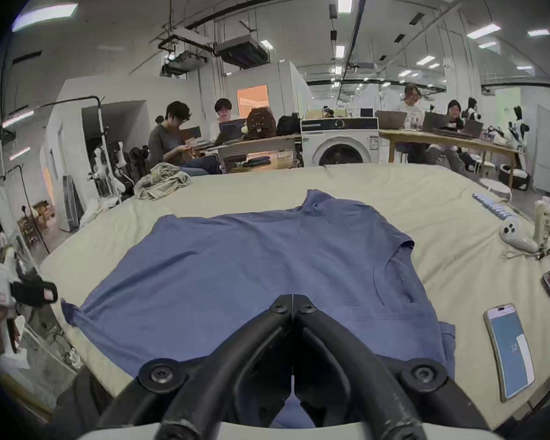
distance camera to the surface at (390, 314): 0.20 metres
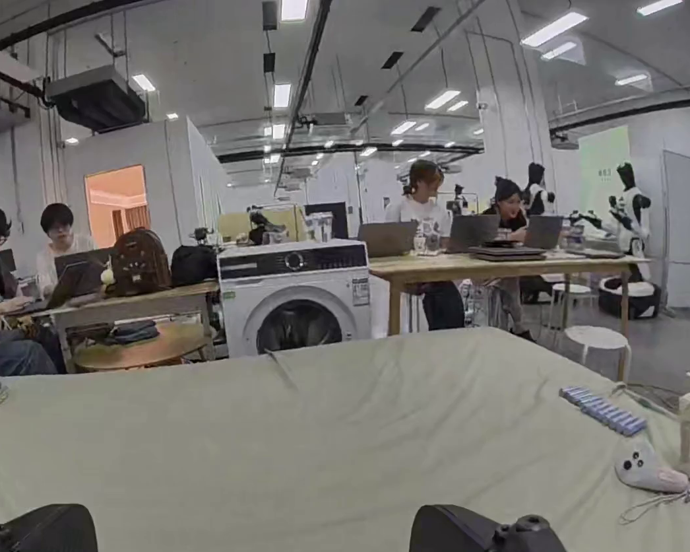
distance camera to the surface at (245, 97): 5.93 metres
